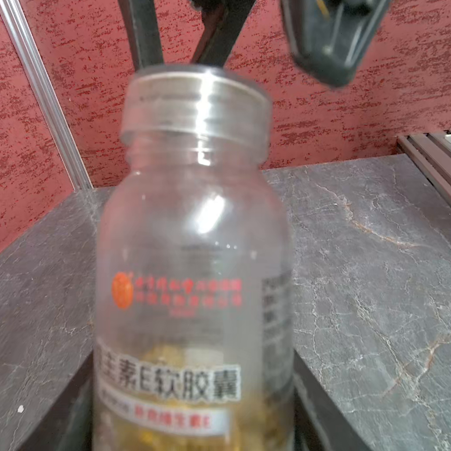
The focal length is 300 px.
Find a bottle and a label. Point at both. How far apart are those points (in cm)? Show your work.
Bottle: pixel (193, 280), depth ≈ 5.7 cm
Label: pixel (178, 421), depth ≈ 5.4 cm
Difference in the image plane ≈ 2.3 cm
Depth difference = 5.7 - 5.4 = 0.3 cm
Total distance = sqrt(difference in the image plane^2 + depth difference^2) = sqrt(2.3^2 + 0.3^2) = 2.3 cm
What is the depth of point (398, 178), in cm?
44.4
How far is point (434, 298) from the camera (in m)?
0.266
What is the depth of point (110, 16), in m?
0.605
